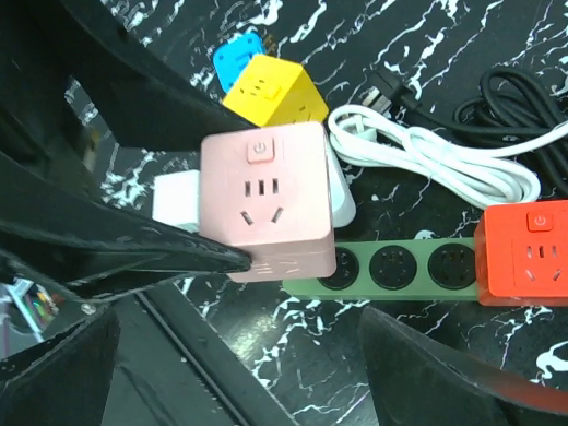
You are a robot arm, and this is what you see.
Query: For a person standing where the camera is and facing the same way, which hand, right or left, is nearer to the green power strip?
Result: Right.
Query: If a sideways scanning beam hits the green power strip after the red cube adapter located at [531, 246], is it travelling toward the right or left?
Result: Left.
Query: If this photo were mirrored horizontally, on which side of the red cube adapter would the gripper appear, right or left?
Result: Right.
